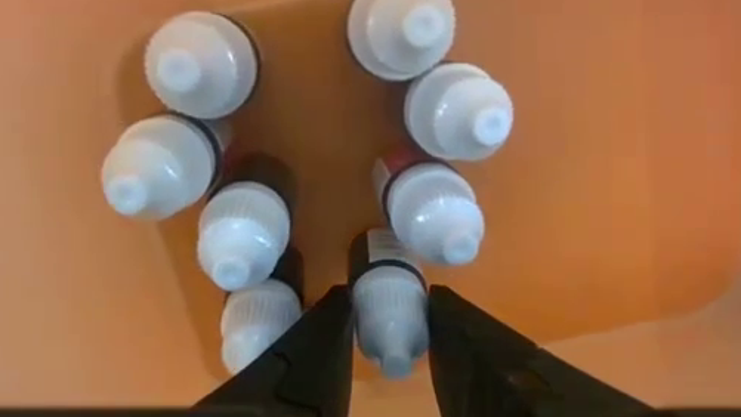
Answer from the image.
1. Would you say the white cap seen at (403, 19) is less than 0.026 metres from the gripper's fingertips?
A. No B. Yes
A. No
